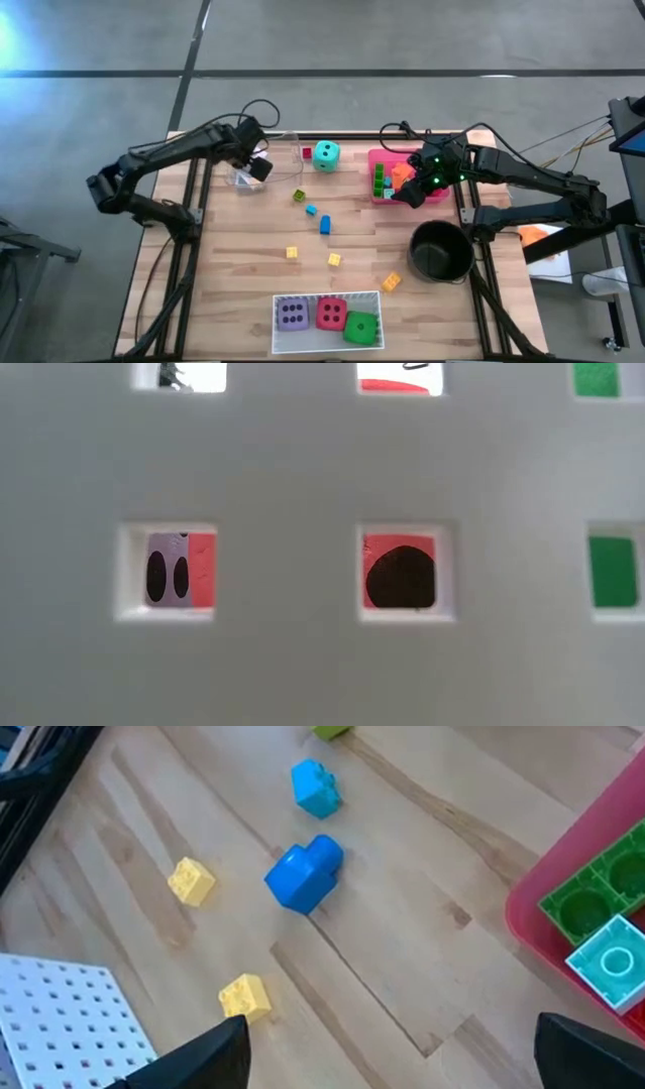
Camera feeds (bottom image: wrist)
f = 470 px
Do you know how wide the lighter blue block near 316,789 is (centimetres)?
Probably around 3.6 centimetres.
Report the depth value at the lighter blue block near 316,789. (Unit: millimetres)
Roughly 348 millimetres.
